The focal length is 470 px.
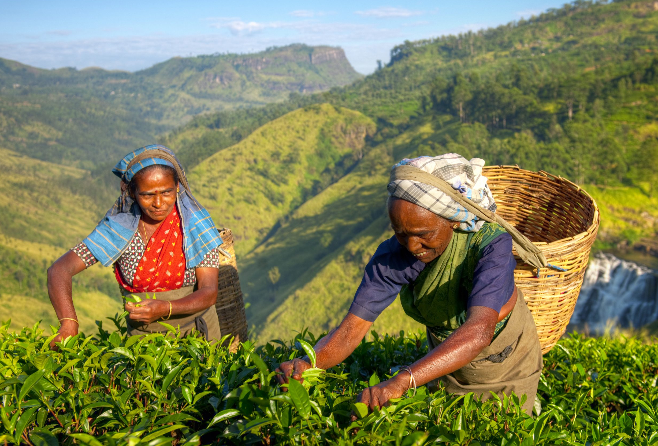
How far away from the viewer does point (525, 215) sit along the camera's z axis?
3544 mm

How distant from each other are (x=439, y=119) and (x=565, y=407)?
68.2 m

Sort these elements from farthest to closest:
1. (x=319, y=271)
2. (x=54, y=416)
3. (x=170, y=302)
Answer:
(x=319, y=271) > (x=170, y=302) > (x=54, y=416)

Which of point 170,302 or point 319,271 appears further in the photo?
point 319,271

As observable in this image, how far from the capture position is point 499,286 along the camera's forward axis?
5.36ft

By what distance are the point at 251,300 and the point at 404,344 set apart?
5813 cm

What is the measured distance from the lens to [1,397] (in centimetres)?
140

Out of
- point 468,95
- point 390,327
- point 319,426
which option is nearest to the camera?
point 319,426

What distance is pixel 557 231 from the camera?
3.27 meters

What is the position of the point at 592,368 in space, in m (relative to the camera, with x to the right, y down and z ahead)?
(1.51, 0.84, 2.72)

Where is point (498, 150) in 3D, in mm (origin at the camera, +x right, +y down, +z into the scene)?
(15154, -6429, 42279)

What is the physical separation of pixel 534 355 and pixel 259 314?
4920 centimetres

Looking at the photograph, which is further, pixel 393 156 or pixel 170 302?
pixel 393 156

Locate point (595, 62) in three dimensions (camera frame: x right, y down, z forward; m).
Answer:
(38.25, -22.99, 67.97)

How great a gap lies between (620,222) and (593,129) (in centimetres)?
1333

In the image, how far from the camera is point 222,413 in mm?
1220

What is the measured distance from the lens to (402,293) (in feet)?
6.61

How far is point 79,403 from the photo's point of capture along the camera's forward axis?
1.41 m

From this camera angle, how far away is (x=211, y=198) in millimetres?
78042

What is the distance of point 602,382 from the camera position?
2.61 m

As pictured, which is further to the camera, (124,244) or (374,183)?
(374,183)

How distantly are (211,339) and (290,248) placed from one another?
196 feet

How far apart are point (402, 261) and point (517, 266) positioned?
785 millimetres
